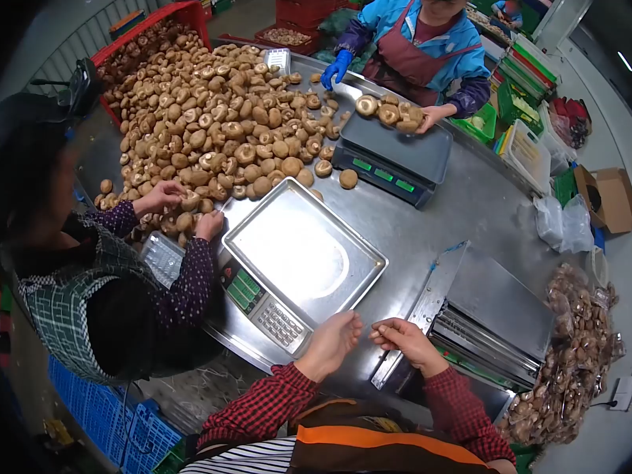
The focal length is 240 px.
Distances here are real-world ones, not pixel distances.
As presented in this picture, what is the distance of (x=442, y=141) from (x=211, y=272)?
786mm

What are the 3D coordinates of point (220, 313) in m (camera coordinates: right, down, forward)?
(-0.281, 0.221, 0.643)

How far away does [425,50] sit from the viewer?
59.4 cm

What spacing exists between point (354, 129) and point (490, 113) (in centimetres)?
208.9

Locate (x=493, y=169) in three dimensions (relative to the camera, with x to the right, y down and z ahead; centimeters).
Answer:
(75.0, -28.7, 79.8)

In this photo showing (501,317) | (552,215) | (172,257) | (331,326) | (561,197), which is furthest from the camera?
(561,197)

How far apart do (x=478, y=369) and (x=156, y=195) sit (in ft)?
3.203

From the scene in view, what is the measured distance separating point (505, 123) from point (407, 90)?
1527mm

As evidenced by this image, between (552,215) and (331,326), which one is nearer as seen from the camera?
(331,326)

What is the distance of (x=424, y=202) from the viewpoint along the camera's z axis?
2.290 ft

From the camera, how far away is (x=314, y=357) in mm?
362

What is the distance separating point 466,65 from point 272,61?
2.697 feet

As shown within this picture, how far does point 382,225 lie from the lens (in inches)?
28.39

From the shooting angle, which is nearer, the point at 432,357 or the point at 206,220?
the point at 432,357

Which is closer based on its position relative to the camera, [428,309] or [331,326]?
[331,326]

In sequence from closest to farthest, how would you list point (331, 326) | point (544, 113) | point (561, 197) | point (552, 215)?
point (331, 326)
point (552, 215)
point (561, 197)
point (544, 113)

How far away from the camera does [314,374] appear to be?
1.157 ft

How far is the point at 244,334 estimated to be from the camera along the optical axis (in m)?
0.627

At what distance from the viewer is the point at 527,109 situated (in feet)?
4.516

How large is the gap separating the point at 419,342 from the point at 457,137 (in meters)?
0.866

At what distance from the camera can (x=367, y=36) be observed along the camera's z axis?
716mm

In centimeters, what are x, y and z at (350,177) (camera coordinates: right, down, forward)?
(10.3, -18.1, 72.0)

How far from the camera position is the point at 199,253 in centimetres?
53.7
